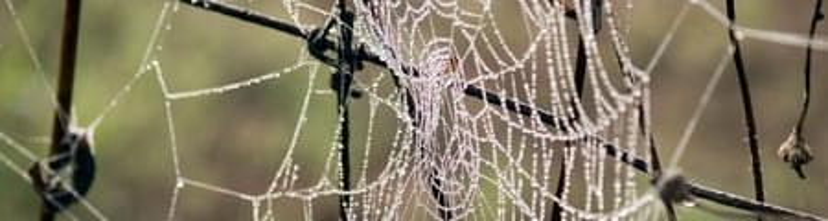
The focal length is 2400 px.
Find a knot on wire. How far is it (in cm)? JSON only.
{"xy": [343, 50], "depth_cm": 76.8}
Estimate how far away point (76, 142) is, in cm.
59.2
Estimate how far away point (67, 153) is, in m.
0.600
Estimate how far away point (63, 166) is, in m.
0.599
